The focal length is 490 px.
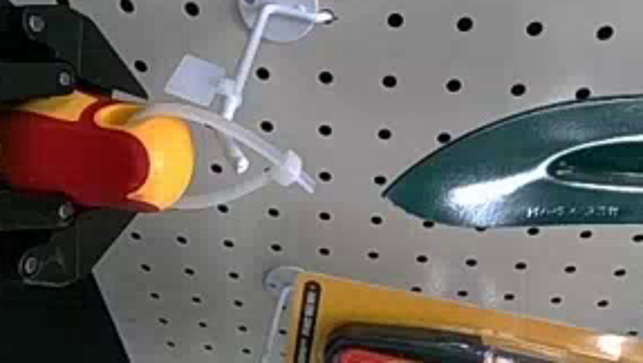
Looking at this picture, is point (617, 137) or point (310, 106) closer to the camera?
point (617, 137)

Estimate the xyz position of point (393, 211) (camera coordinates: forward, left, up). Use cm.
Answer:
(26.6, -3.9, -1.6)

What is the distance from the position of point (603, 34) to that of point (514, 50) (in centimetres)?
3.7

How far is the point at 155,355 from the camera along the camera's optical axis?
39.1 centimetres

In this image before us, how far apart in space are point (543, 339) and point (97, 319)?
1.078ft

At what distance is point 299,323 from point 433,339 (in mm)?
62

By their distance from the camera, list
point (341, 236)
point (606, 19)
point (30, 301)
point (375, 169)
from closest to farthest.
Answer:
point (606, 19), point (375, 169), point (341, 236), point (30, 301)

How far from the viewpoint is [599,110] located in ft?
0.37

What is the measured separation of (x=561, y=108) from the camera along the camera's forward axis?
0.11 m

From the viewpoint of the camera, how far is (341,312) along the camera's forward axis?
0.23 meters

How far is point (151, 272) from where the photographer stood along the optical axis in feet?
1.06

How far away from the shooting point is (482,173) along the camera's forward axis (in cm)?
12.4

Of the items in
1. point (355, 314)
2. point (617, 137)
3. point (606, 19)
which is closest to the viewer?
point (617, 137)

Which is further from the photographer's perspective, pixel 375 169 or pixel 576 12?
pixel 375 169

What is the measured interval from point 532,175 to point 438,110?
10.2cm

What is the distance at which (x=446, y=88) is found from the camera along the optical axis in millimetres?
215

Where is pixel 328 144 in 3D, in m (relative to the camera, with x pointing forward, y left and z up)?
(0.242, -0.004, 0.019)

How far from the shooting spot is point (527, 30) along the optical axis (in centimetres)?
19.6

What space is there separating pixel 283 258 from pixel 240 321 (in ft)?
0.25

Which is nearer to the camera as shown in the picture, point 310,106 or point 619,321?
point 310,106

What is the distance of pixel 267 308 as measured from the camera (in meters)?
0.34

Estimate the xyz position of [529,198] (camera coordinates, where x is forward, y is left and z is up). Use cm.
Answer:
(13.2, -5.8, -0.5)

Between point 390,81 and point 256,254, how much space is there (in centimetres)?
14.1
